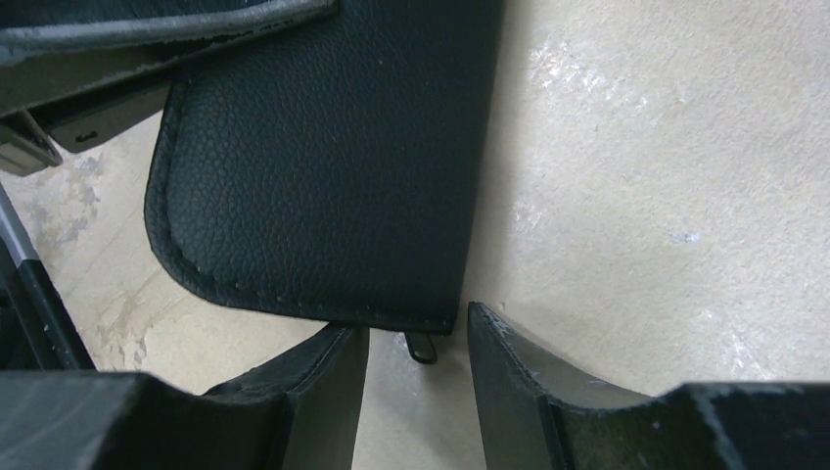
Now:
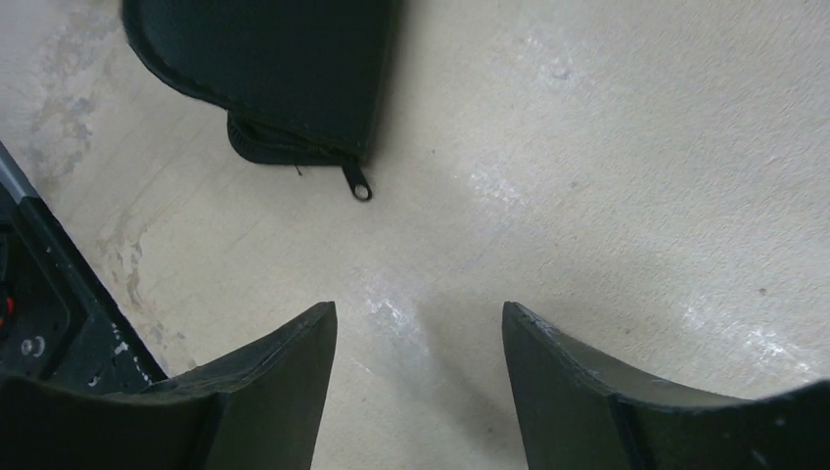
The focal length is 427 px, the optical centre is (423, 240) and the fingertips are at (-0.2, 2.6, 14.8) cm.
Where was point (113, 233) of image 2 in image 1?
[116, 321]
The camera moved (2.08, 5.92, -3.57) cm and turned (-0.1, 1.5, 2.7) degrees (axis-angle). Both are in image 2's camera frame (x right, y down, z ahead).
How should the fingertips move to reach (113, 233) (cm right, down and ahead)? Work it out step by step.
Same point in image 1: (116, 321)
Lens distortion: small
Corrected for the turn = (116, 321) rotated by (0.1, -1.5, -2.7) degrees = (103, 337)
Shift in y = 337 - 233 = 104 px
Pixels from centre = 337 - 240 = 97 px
Depth = (focal length * move down - pixels from centre * move ahead) / shift = (427 * 5.92 - 97 * (-3.57)) / 104 = (2527.84 - (-346.29)) / 104 = 2874.13 / 104 = 27.6 cm
Right of the camera ≈ -20.3 cm
Down from the camera ≈ -0.5 cm
Offset = (right, down, depth) - fingertips = (-20.3, -0.5, 27.6) - (-0.2, 2.6, 14.8) = (-20.1, -3.1, 12.8) cm
If I closed now, would that point be between the fingertips? no
